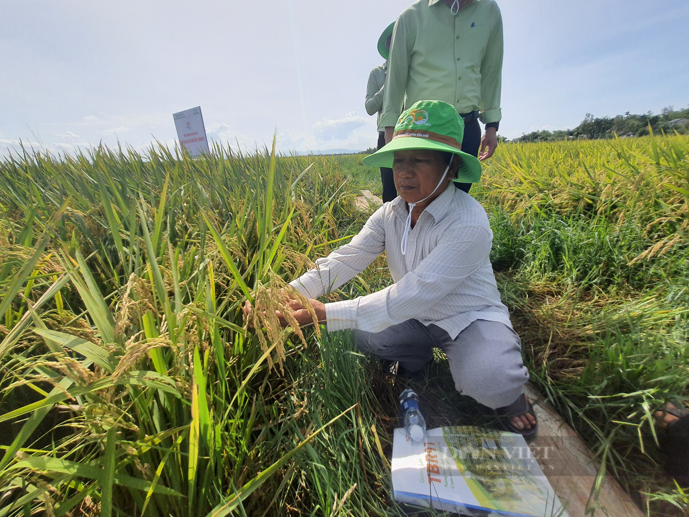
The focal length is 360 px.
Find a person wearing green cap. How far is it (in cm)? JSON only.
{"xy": [425, 271], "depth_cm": 104.0}
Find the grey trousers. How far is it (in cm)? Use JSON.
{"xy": [465, 354], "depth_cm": 110.5}
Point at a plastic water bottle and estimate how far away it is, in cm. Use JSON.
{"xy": [412, 415], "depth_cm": 103.8}
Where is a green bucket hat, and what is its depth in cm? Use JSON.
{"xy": [430, 136], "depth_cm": 109.7}
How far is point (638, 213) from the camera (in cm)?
163.4
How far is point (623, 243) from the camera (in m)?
1.586
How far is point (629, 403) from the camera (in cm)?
99.5
